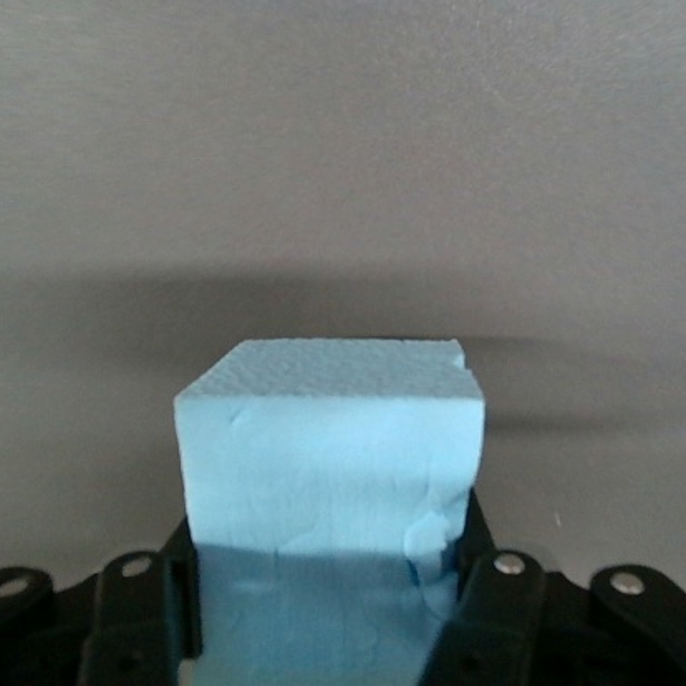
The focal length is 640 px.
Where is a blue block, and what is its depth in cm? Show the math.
Position in the image: (328, 453)
Edge pixels: (189, 512), (464, 512)
Apparent span = 464 - 189 = 275 px
Physical span ~ 5.6 cm
Depth = focal length * physical span / apparent span = 640 * 5.6 / 275 = 13.0 cm
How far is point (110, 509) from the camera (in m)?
0.226
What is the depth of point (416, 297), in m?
0.200
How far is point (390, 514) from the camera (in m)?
0.130
